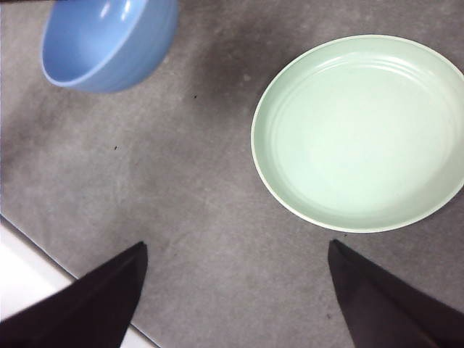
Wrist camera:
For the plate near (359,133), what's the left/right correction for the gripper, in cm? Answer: 11.9 cm to the right
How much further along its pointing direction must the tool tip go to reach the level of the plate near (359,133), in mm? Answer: 210 mm
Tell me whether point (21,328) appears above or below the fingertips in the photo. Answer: below
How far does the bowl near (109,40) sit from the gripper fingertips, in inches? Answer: 10.6 in
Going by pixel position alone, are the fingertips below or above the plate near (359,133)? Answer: below
